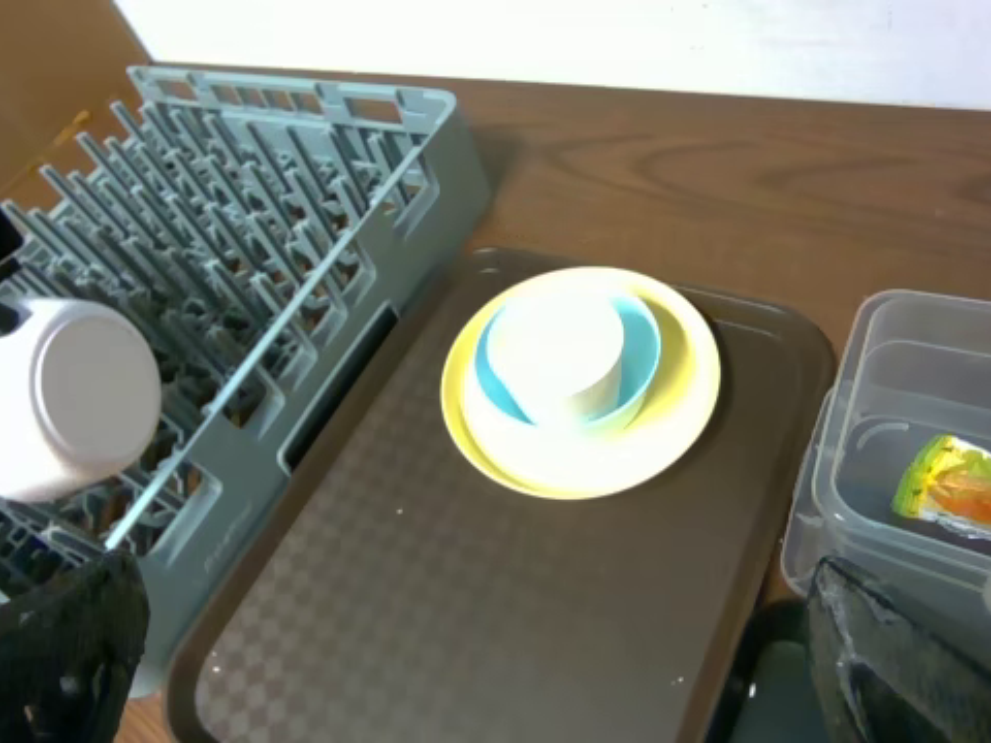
gripper pushed 0.4 m where it points... still short of the snack wrapper at (965, 492)?
[a] No
[b] Yes
-> a
How far left or right should I steer the arm to line up with the snack wrapper at (965, 492)?
[a] right 0.25 m
[b] left 0.25 m
-> a
Which way must you shift to be aligned with the small white cup at (44, 393): left or right?
[a] right
[b] left
-> b
Is 0.1 m more than the distance from the fingertips to the plate at (548, 465)?
[a] Yes
[b] No
-> b
